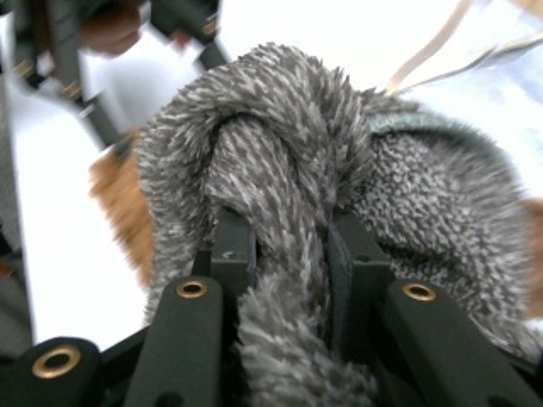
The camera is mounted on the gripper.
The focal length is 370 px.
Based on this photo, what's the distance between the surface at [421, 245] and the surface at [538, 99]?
30.8 centimeters
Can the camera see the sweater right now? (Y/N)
Y
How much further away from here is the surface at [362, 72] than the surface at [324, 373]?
27.2 centimeters
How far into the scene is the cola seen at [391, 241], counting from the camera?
No cola in view
